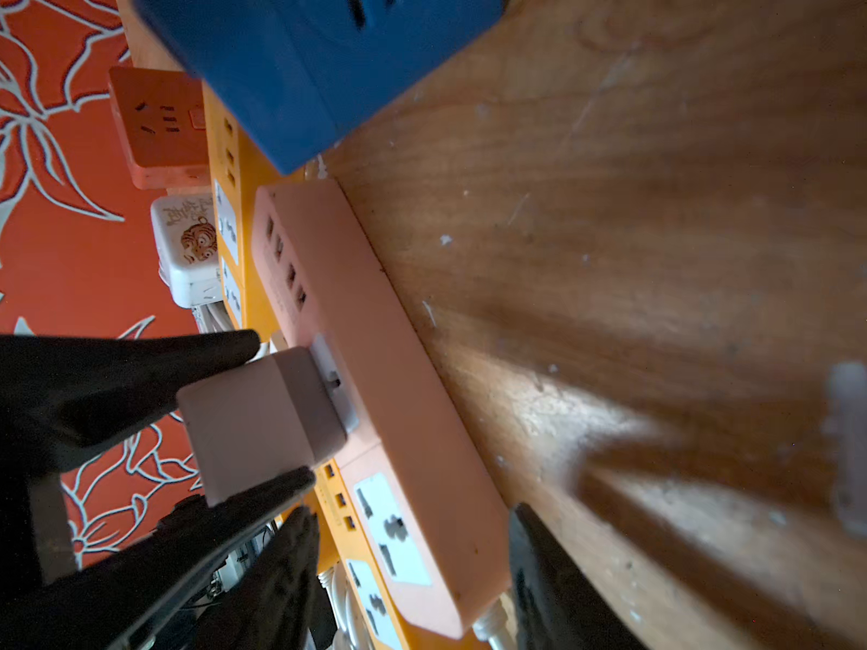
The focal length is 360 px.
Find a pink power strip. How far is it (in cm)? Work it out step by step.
Position in the image: (419, 486)
Edges: (261, 187), (481, 614)
Span in pixels = sqrt((481 - 261)**2 + (614 - 187)**2) = 480 px
True span ~ 14.8 cm
Depth = focal length * true span / span in pixels = 360 * 14.8 / 480 = 11.1 cm
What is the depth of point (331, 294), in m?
0.126
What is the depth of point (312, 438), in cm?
12.3
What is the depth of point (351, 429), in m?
0.125
